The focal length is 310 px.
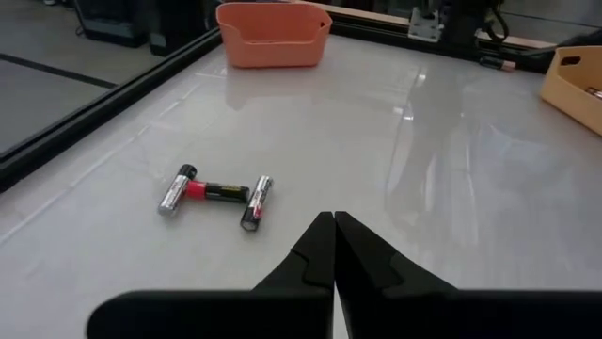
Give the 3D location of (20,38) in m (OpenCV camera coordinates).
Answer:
(-2.200, -1.044, 2.353)

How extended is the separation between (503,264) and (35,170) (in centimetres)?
39.1

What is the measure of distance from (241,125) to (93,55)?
8.408 ft

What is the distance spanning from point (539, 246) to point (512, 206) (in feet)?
0.13

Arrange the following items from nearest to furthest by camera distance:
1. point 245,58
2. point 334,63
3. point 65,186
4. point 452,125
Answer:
point 65,186 → point 452,125 → point 245,58 → point 334,63

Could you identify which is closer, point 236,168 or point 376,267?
point 376,267

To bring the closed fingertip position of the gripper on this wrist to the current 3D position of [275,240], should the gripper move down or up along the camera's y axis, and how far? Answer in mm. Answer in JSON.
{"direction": "down", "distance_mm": 32}

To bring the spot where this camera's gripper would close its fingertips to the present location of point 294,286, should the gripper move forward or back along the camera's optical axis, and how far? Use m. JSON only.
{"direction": "back", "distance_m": 0.052}

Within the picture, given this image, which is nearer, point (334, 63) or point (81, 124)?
point (81, 124)

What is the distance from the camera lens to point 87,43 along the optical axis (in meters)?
2.37

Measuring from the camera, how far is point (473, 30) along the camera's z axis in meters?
0.48

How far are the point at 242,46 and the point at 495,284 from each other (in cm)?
37.4

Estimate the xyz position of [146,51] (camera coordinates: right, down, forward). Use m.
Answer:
(-1.216, -0.938, 2.344)

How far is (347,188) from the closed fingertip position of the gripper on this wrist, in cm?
16.5

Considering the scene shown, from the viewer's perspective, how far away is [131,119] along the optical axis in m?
0.33

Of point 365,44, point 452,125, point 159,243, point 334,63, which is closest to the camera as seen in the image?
point 159,243

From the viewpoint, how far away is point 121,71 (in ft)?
6.88

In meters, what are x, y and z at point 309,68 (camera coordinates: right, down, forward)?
(0.010, -0.150, 0.440)

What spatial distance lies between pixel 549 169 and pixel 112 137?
444mm

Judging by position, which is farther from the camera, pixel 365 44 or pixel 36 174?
pixel 365 44

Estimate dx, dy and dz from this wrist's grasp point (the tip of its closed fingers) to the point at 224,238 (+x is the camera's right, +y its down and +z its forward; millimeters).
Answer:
(-69, 30, 117)

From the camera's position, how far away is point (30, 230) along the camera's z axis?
0.722ft

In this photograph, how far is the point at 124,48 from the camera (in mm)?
2358

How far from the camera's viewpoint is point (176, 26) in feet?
7.07

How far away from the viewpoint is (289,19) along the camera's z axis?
466mm

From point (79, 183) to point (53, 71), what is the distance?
2.42 m

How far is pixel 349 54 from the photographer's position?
19.10 inches
